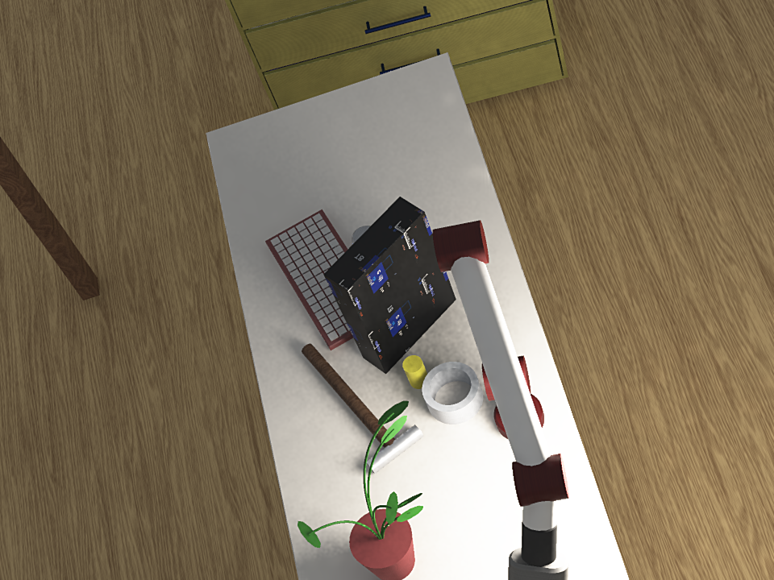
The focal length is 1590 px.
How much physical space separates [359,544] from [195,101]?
7.110 ft

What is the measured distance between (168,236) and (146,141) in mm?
357

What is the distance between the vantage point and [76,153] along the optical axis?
452.2 cm

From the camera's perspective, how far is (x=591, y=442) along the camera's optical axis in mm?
3651

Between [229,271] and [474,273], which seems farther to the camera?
[229,271]

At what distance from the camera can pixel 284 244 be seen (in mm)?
3132

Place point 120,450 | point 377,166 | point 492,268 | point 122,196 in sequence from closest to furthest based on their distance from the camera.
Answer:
point 492,268 < point 377,166 < point 120,450 < point 122,196

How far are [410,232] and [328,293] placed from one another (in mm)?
341

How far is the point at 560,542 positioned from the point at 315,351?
0.603m

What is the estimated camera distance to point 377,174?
3.197 m

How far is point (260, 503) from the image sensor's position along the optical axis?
3.763 metres

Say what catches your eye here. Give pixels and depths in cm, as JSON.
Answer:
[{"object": "hammer", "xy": [363, 412], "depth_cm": 287.0}, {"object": "box", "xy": [391, 284], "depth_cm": 279.5}]

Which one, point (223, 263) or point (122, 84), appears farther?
point (122, 84)

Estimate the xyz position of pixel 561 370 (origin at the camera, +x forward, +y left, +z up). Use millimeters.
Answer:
(3772, -413, -192)

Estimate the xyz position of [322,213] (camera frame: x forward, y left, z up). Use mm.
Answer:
(3156, 127, 151)

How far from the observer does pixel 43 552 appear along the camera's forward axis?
3.828m

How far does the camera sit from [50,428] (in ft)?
13.192

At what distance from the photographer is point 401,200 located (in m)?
2.780
